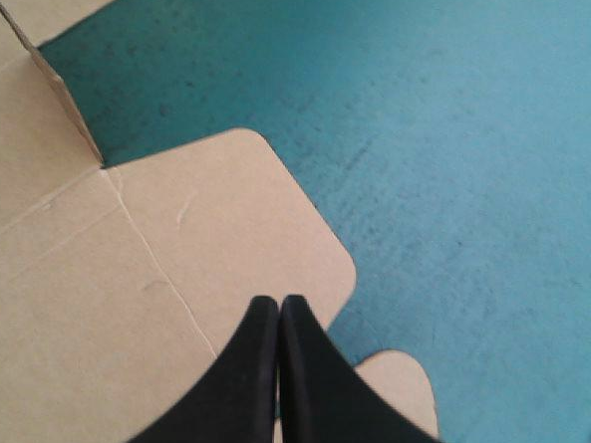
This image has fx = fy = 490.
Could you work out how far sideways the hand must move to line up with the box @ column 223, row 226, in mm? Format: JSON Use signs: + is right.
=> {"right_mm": -32}
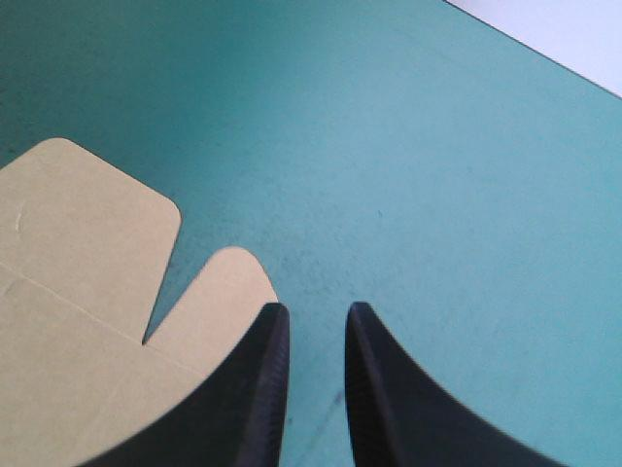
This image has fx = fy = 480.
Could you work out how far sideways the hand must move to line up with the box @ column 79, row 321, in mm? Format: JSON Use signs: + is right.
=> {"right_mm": -164}
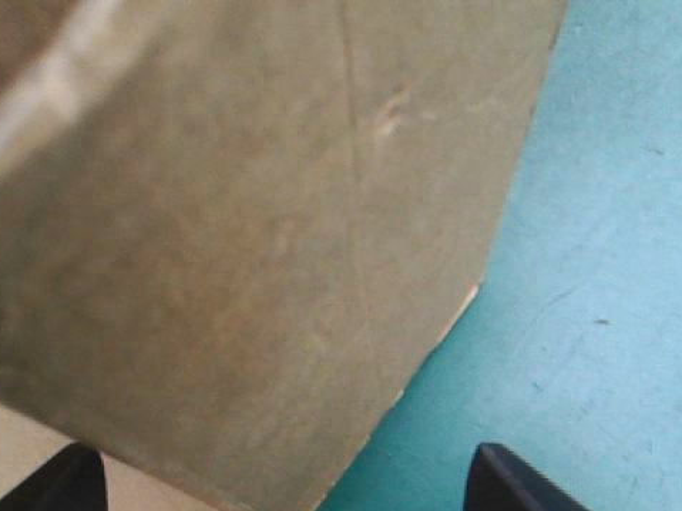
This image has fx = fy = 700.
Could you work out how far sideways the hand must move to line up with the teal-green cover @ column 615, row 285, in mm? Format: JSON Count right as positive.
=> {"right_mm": 102}
